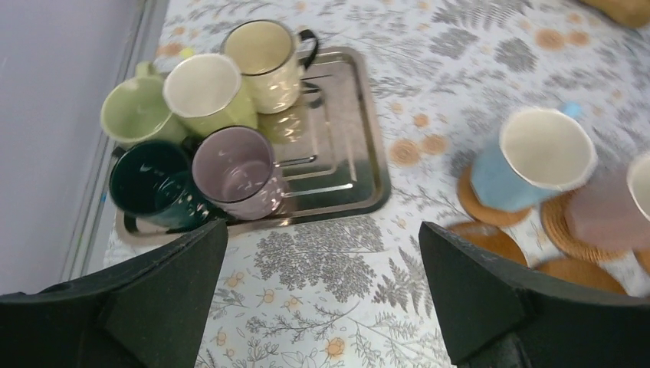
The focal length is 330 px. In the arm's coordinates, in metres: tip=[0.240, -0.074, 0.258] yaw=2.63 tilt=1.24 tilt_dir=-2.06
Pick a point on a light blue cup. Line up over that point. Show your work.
Light blue cup: at (538, 161)
Where the gripper would land: (334, 280)
Offset right in the picture ~ 0.215 m
Offset up in the picture ~ 0.111 m
Picture right, in the arm's axes = (cos(yaw), sin(yaw)) = (cos(2.63), sin(2.63)) = (-0.872, 0.490)
Picture up, in the arm's axes = (-sin(yaw), cos(yaw)) = (-0.490, -0.872)
Move = offset right * picture right + offset up * picture up = 0.215 * (-0.872, 0.490) + 0.111 * (-0.490, -0.872) = (-0.242, 0.009) m
Target = tip + move = (0.240, -0.074) + (-0.242, 0.009) = (-0.002, -0.065) m
Distance to move = sqrt((-0.242)**2 + 0.009**2) = 0.242 m
Lined up already (within 0.02 m)? 0.242 >= 0.02, so no
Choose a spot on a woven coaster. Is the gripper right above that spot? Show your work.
Woven coaster: at (495, 218)
Where the gripper would land: (334, 280)
Offset right in the picture ~ 0.191 m
Offset up in the picture ~ 0.070 m
Picture right, in the arm's axes = (cos(yaw), sin(yaw)) = (cos(2.63), sin(2.63)) = (-0.872, 0.490)
Picture up, in the arm's axes = (-sin(yaw), cos(yaw)) = (-0.490, -0.872)
Move = offset right * picture right + offset up * picture up = 0.191 * (-0.872, 0.490) + 0.070 * (-0.490, -0.872) = (-0.201, 0.033) m
Target = tip + move = (0.240, -0.074) + (-0.201, 0.033) = (0.039, -0.041) m
Distance to move = sqrt((-0.201)**2 + 0.033**2) = 0.204 m
Lined up (within 0.02 m)? 0.204 >= 0.02, so no
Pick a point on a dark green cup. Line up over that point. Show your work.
Dark green cup: at (156, 195)
Where the gripper would land: (334, 280)
Offset right in the picture ~ -0.219 m
Offset up in the picture ~ 0.097 m
Picture right, in the arm's axes = (cos(yaw), sin(yaw)) = (cos(2.63), sin(2.63)) = (-0.872, 0.490)
Picture up, in the arm's axes = (-sin(yaw), cos(yaw)) = (-0.490, -0.872)
Move = offset right * picture right + offset up * picture up = -0.219 * (-0.872, 0.490) + 0.097 * (-0.490, -0.872) = (0.143, -0.192) m
Target = tip + move = (0.240, -0.074) + (0.143, -0.192) = (0.383, -0.266) m
Distance to move = sqrt(0.143**2 + (-0.192)**2) = 0.239 m
Lined up already (within 0.02 m)? 0.239 >= 0.02, so no
